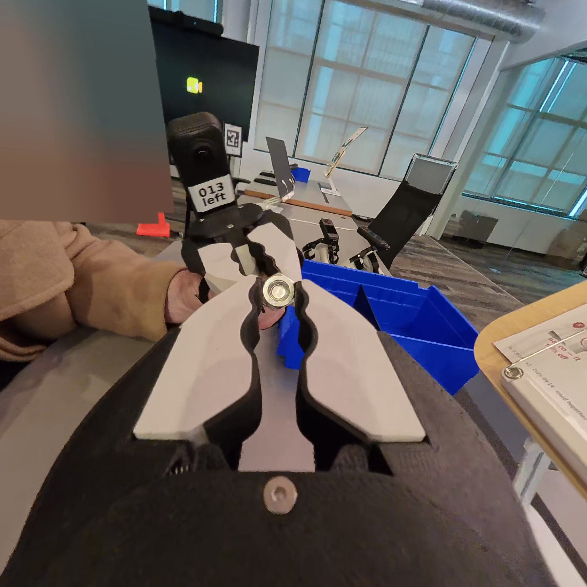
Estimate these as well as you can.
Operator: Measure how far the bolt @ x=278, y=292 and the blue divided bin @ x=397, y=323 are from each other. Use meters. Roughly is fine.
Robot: 0.5 m.
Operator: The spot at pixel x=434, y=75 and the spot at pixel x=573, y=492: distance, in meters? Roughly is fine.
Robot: 5.7 m.
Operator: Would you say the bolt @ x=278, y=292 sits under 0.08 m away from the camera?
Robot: No.
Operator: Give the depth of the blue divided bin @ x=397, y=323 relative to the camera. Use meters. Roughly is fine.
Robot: 0.6 m.
